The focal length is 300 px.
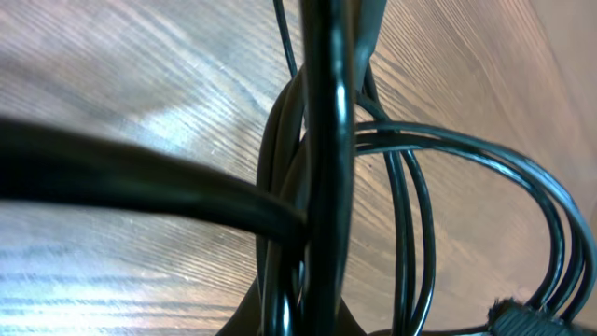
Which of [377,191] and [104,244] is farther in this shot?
[377,191]

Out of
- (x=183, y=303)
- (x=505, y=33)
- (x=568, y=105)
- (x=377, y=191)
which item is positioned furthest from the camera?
(x=568, y=105)

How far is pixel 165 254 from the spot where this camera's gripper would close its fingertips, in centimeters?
17.1

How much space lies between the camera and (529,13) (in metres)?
0.464

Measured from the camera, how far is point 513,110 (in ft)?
1.568

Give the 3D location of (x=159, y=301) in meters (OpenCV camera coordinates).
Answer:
(-0.108, 0.102, 0.232)

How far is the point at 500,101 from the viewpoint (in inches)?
17.89

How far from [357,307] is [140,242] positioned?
0.818ft

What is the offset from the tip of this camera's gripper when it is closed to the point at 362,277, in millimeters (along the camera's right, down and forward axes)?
(73, 91, 252)

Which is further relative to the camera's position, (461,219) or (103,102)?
(461,219)

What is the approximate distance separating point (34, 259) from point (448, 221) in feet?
1.452

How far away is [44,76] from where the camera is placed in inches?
7.07

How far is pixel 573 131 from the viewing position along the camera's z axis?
61.7cm

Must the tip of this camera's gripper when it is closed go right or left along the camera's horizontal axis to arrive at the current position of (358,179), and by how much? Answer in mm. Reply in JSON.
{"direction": "right", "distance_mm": 64}

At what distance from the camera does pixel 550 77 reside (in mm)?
532

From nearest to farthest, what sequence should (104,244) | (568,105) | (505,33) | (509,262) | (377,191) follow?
(104,244) < (377,191) < (505,33) < (509,262) < (568,105)

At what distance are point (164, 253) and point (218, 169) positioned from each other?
75 mm

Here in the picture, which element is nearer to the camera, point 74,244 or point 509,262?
point 74,244

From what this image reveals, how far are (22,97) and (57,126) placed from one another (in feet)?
0.072

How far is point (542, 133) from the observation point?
0.543m

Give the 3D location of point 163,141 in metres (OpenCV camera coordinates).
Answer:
(-0.098, -0.020, 0.219)

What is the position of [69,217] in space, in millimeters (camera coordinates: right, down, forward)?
(-150, 32, 195)

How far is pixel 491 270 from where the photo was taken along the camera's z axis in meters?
0.510

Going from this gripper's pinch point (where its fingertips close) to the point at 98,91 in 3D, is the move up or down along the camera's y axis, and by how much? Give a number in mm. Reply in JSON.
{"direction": "up", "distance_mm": 84}

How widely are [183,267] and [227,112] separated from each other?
0.127 metres

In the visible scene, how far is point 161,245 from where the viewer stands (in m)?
0.228

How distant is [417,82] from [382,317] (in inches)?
11.37
